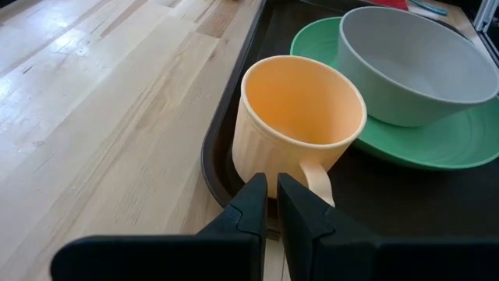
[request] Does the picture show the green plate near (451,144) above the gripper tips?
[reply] Yes
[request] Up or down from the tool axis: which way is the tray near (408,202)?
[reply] Down
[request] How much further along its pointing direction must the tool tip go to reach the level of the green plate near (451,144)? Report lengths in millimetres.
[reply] 165 mm
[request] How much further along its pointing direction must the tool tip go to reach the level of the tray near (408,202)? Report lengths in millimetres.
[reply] 110 mm
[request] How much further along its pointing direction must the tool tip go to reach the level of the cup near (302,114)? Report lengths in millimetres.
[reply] 120 mm
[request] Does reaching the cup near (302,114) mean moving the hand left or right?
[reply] Right
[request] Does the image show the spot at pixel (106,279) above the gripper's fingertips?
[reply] No
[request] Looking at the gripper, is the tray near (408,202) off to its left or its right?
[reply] Right
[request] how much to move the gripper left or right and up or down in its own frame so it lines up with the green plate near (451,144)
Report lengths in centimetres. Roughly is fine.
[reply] Right: 21 cm; down: 4 cm
